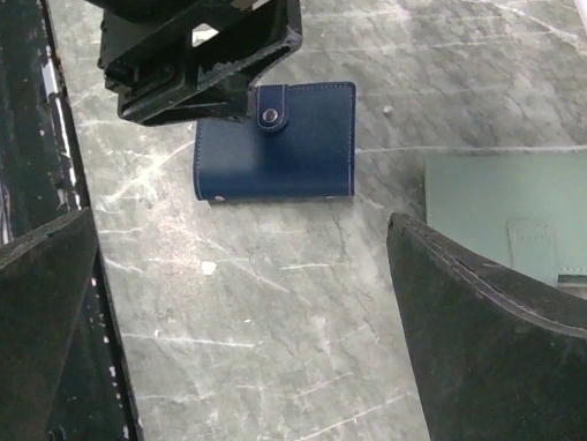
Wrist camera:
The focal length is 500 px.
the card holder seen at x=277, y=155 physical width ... 10 cm
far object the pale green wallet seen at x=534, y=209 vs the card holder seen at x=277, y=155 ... The card holder
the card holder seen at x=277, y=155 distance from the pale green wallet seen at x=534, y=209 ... 15 cm
